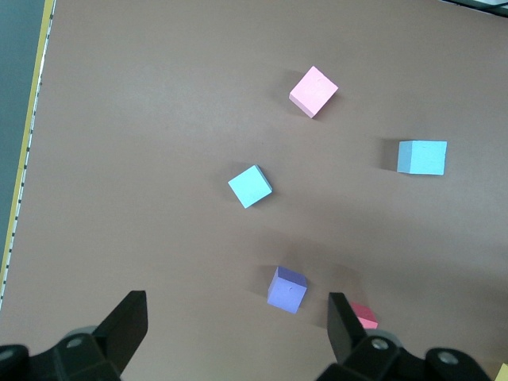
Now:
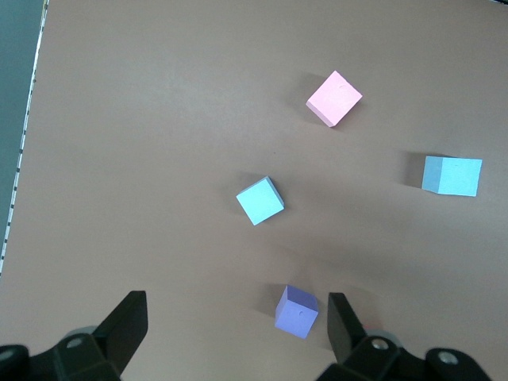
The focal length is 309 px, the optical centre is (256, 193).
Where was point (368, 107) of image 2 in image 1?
[345, 98]
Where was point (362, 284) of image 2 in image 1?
[347, 262]
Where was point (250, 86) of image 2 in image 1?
[238, 83]
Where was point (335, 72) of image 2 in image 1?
[313, 67]
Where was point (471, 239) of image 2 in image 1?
[444, 216]
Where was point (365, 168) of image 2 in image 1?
[345, 154]
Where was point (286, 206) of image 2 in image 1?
[274, 190]
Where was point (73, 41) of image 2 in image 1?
[76, 47]
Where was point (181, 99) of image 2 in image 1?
[176, 97]
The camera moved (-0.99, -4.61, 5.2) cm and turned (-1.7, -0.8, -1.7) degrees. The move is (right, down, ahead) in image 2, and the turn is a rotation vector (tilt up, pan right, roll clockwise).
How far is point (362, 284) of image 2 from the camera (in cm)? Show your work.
In image 1: (347, 262)
Lens distortion: small
Corrected for the turn = (347, 262) rotated by (1.7, 0.8, 1.7) degrees = (349, 255)
Disparity in y = 255 - 284 = -29 px
Pixels from centre = 255 - 193 = 62 px
Depth = (focal length * move down - pixels from centre * move ahead) / disparity = (309 * (-4.61) - 62 * 5.2) / (-29) = (-1424.49 - 322.4) / (-29) = -1746.89 / (-29) = 60.2 cm
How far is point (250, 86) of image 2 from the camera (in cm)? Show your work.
In image 1: (238, 83)
Lens distortion: small
Corrected for the turn = (238, 83) rotated by (1.7, 0.8, 1.7) degrees = (246, 72)
Disparity in y = 72 - 86 = -14 px
Pixels from centre = 72 - 193 = -121 px
Depth = (focal length * move down - pixels from centre * move ahead) / disparity = (309 * (-4.61) - (-121) * 5.2) / (-14) = (-1424.49 - (-629.2)) / (-14) = -795.29 / (-14) = 56.8 cm
